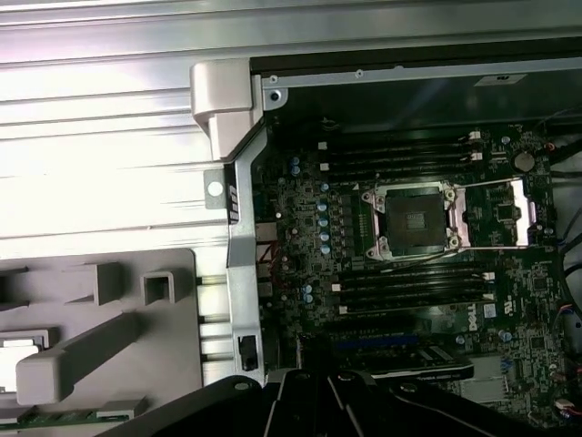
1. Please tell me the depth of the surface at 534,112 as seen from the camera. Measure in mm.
Roughly 332 mm.
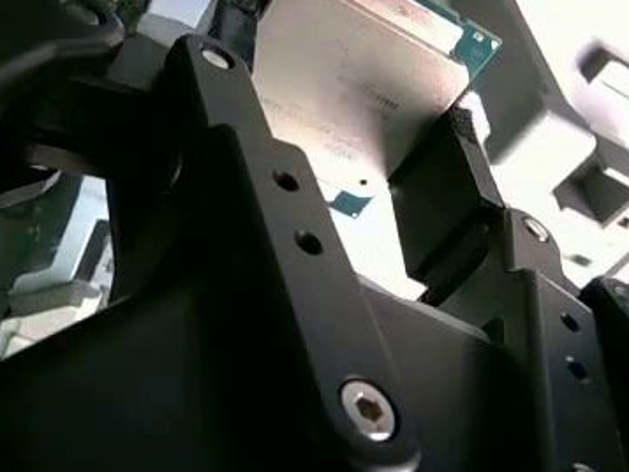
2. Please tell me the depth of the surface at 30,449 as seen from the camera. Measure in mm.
Roughly 57 mm.
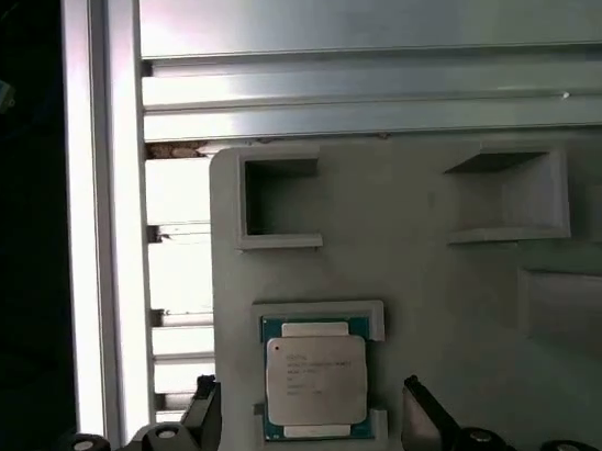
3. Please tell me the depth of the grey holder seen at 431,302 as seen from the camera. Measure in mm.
Roughly 201 mm.
